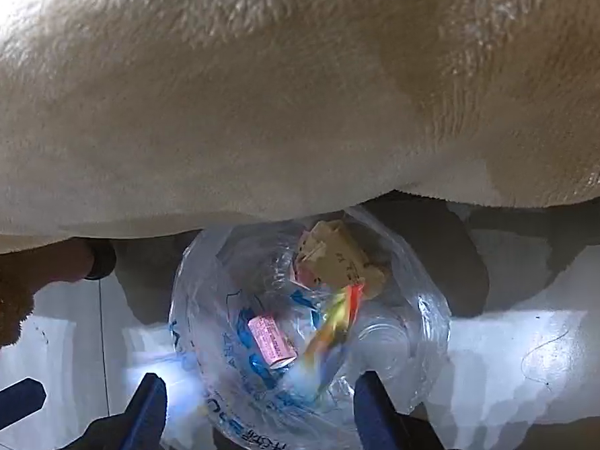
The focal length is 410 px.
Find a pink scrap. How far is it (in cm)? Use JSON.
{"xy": [272, 340], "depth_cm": 48.0}
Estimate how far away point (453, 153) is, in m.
0.098
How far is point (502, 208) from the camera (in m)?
0.391
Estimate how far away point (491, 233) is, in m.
0.399
